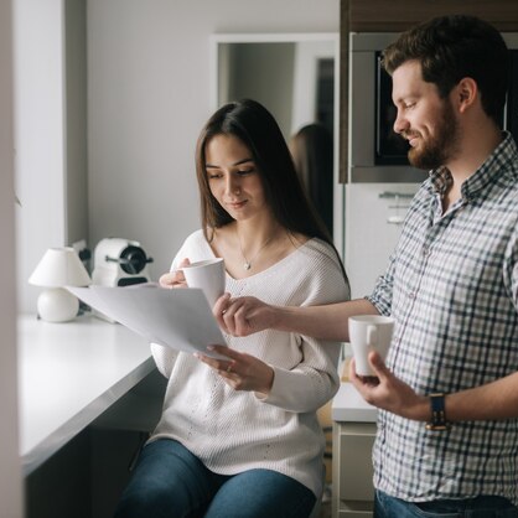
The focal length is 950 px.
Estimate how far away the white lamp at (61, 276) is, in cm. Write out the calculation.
Edge pixels: (59, 246), (59, 323)
Physical size ≈ 23.4 cm
Size in the image = 323 − 246 = 77 px
Distance from the camera = focal length × physical size / size in the image = 950 × 23.4 / 77 = 288.7 cm
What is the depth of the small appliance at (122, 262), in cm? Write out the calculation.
Edge pixels: (92, 262), (153, 262)
Physical size ≈ 19.2 cm
Size in the image = 153 − 92 = 61 px
Distance from the camera = focal length × physical size / size in the image = 950 × 19.2 / 61 = 299.0 cm
